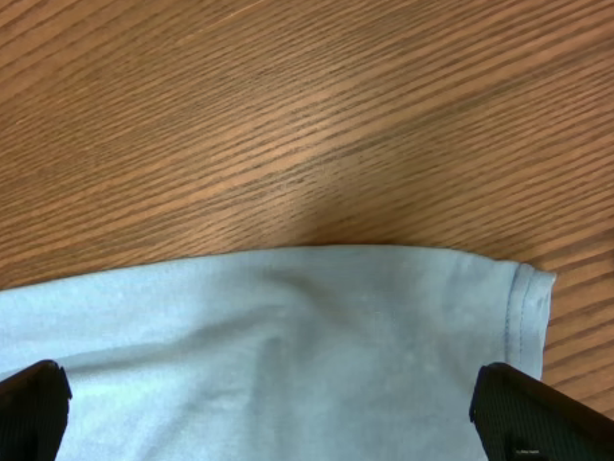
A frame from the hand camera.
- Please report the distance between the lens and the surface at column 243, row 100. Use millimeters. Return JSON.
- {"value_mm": 221}
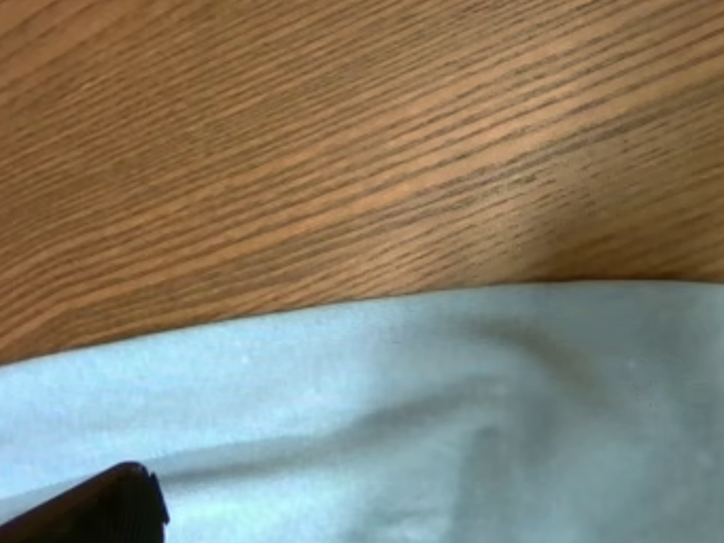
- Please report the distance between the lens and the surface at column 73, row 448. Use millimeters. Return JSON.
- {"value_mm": 267}
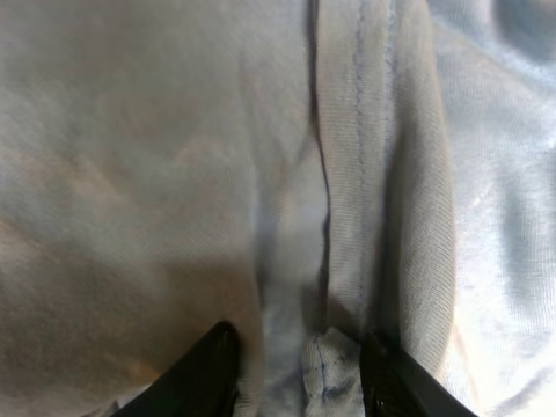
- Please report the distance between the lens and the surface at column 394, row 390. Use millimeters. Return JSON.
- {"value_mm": 66}
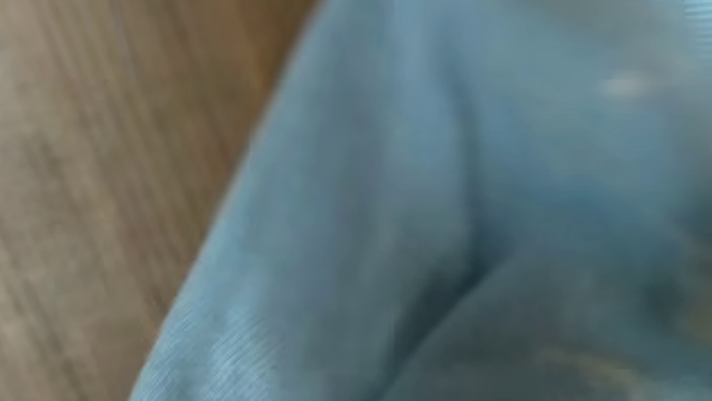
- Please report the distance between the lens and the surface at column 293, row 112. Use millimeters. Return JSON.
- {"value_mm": 82}
